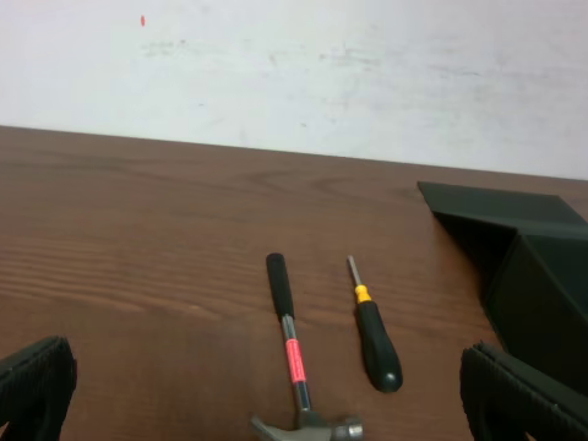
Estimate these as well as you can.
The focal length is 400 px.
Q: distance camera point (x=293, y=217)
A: 46.0 cm.
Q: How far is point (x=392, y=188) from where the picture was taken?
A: 54.9 cm.
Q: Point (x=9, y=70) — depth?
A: 55.1 cm.
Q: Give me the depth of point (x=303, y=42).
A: 52.4 cm.
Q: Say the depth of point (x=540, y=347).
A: 28.5 cm.
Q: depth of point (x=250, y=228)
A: 43.2 cm.
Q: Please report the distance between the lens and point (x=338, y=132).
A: 59.1 cm.
